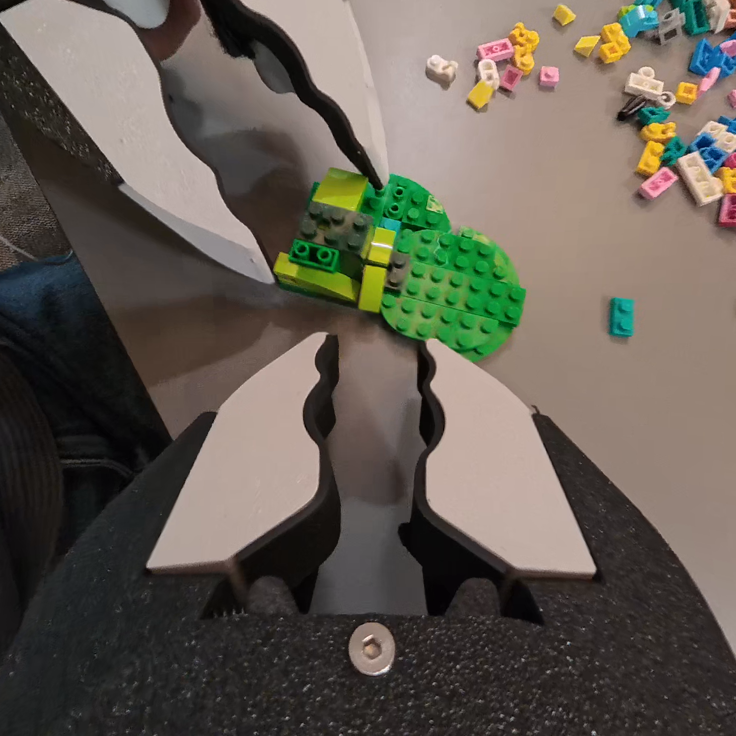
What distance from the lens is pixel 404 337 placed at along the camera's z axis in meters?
0.163

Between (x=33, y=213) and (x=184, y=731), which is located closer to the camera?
(x=184, y=731)

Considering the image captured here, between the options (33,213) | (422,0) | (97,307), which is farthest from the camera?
(33,213)

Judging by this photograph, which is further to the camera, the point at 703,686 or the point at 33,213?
the point at 33,213

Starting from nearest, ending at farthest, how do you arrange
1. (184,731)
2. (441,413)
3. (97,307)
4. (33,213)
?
(184,731)
(441,413)
(97,307)
(33,213)

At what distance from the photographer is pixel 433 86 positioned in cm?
19.2

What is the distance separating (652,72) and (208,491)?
26.4 cm

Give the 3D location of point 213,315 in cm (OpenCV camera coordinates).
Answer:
(-6.2, -2.1, 16.3)

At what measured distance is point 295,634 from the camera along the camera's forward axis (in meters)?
0.050

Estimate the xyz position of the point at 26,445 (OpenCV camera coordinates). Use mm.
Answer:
(-175, 40, 208)

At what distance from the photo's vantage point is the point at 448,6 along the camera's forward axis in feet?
0.669

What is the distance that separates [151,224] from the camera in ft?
0.565

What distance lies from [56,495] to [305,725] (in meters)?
0.224

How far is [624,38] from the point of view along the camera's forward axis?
7.64 inches

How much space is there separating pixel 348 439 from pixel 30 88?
13.5 centimetres

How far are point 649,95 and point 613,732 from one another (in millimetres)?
249

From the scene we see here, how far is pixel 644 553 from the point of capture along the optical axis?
63mm

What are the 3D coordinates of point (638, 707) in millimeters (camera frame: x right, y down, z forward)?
(30, 38, 44)

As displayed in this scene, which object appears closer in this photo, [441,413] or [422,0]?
[441,413]

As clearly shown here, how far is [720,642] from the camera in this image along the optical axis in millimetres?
52

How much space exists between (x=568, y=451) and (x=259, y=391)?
71mm

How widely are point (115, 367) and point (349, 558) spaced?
0.228 metres

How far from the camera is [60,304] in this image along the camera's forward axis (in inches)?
11.26
